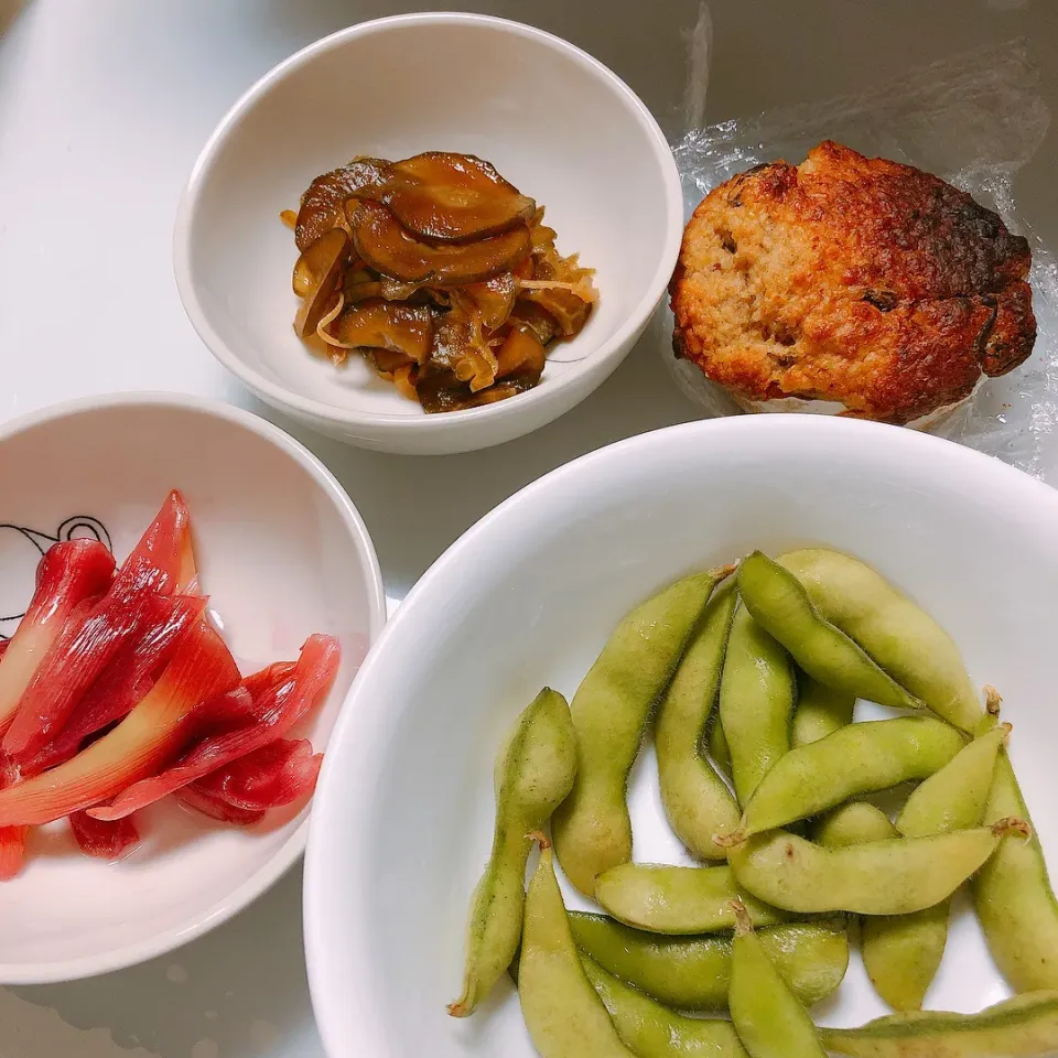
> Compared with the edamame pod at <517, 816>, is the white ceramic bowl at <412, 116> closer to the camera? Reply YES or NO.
NO.
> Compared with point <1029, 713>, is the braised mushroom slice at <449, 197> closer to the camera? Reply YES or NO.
NO.
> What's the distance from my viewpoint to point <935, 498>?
Roughly 26.2 cm from the viewpoint.
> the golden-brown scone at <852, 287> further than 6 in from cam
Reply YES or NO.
YES.
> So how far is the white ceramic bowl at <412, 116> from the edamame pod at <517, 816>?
Approximately 17.7 cm.
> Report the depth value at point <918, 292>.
Approximately 29.2 cm.
